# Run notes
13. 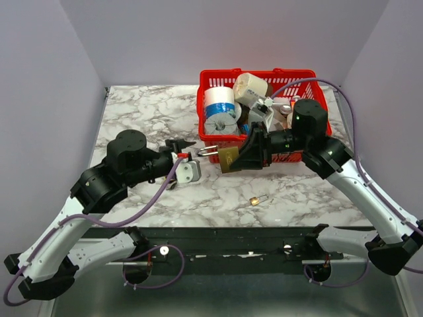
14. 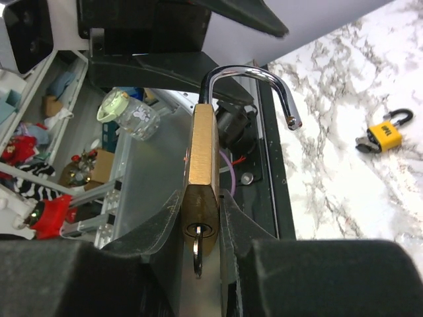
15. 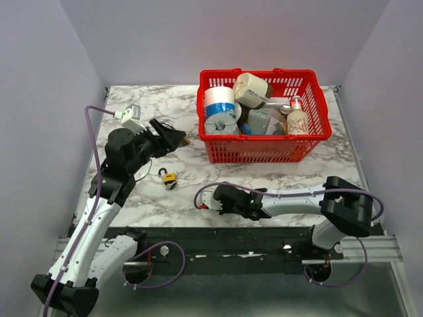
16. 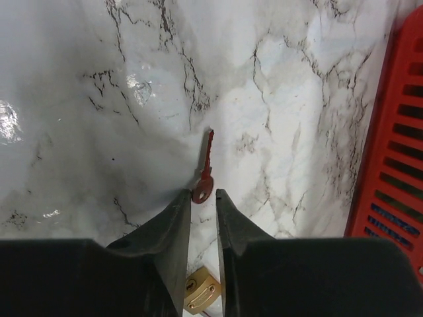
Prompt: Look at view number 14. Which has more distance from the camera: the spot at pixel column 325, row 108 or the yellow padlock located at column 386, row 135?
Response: The spot at pixel column 325, row 108.

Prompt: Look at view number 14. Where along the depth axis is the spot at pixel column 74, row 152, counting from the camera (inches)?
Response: Around 95.2 in.

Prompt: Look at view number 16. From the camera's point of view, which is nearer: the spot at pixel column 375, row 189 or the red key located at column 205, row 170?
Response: The red key located at column 205, row 170.

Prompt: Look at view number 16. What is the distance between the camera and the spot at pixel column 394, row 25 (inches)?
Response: Around 7.1 in.

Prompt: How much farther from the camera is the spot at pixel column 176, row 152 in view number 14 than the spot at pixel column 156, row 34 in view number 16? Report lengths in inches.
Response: 26.2 in.

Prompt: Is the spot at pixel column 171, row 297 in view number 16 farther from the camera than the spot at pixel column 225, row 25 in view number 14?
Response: No.

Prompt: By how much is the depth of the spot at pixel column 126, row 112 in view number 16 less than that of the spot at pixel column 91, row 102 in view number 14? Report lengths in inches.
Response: 103.9 in.

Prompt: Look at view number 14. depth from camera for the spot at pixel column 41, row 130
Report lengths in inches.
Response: Around 77.0 in.

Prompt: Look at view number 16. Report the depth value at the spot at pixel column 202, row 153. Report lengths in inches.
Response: Around 5.8 in.

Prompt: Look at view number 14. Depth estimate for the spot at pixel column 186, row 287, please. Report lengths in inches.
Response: Around 2.6 in.

